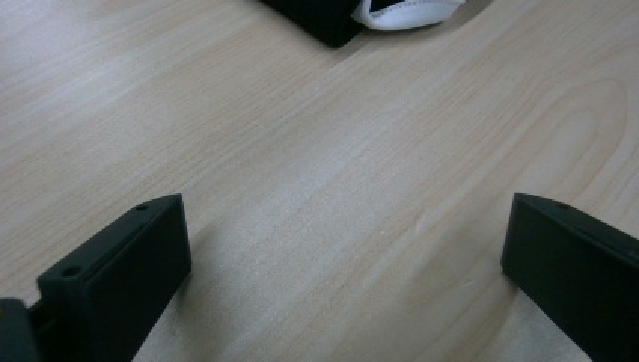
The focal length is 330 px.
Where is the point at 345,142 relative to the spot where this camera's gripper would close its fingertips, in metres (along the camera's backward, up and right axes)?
(-0.009, 0.022, 0.000)

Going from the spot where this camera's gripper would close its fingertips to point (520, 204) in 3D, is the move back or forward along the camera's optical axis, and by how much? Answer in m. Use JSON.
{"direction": "back", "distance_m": 0.032}

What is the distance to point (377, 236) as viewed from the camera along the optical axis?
0.106 meters

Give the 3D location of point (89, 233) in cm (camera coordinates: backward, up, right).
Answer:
(-10.6, -1.7, -7.5)

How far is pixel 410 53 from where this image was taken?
0.144 metres

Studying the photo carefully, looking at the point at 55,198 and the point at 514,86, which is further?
the point at 514,86

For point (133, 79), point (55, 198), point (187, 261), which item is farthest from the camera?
point (133, 79)

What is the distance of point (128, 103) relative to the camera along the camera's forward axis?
0.130 metres

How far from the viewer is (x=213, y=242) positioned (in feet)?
0.344

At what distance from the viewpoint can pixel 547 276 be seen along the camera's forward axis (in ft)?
0.246

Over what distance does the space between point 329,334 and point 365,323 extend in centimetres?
1.1

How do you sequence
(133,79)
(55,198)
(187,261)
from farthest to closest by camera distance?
(133,79)
(55,198)
(187,261)

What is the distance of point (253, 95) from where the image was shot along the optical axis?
0.132m

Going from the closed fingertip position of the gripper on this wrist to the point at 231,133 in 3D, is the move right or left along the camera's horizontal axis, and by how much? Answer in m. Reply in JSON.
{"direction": "left", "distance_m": 0.043}

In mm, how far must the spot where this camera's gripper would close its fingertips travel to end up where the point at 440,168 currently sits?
37

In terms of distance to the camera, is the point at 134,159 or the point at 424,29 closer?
the point at 134,159

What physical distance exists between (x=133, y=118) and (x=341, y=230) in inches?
3.59

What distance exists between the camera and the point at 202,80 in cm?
13.6

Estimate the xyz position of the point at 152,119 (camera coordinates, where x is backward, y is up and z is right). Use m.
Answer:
(-0.126, 0.024, -0.065)

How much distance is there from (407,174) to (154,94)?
0.344 feet

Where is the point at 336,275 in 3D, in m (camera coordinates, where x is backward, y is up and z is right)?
(-0.101, -0.029, 0.005)

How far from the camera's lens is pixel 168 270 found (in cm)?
7.5

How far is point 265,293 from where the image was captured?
9.8 cm

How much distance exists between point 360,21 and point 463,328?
0.402 feet

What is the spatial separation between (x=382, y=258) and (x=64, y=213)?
10.6 centimetres

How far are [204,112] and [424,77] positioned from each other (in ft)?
0.300

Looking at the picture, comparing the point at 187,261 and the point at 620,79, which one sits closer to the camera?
the point at 187,261
